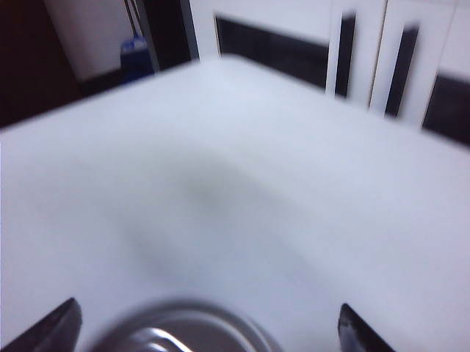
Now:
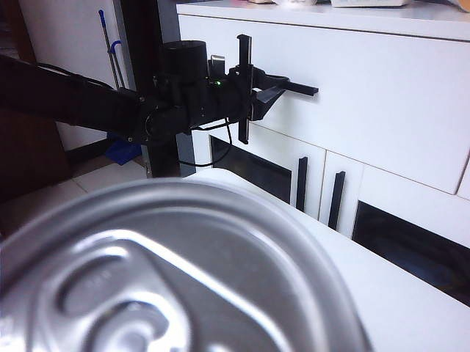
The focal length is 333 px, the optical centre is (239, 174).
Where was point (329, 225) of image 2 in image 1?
[384, 121]
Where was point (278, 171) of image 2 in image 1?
[309, 52]
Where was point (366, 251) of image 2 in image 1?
[451, 148]
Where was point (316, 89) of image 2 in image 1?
out of view
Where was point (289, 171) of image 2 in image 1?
[326, 49]
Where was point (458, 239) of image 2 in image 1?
out of view
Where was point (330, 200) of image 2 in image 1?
[389, 81]
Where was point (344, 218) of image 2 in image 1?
[410, 106]
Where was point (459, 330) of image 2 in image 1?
out of view
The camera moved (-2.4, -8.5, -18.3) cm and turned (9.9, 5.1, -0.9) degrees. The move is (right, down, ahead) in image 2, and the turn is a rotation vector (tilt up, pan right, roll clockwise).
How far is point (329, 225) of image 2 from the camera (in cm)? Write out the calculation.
Match in image 1: (384, 121)
Lens distortion: small
Without the rotation = (384, 121) rotated by (-9.9, -5.1, 0.9) degrees = (349, 182)
Parallax in y = 182 - 225 = -43 px
Pixels from centre = 182 - 174 = 8 px
Depth = (focal length × move down - pixels from centre × move ahead) / parallax = (333 × (-8.5) - 8 × (-18.3)) / (-43) = (-2830.5 - (-146.4)) / (-43) = -2684.1 / (-43) = 62.4 cm
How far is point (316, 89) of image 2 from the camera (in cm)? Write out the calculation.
Match in image 1: out of view, so can't triangulate
Depth ≈ 54.2 cm
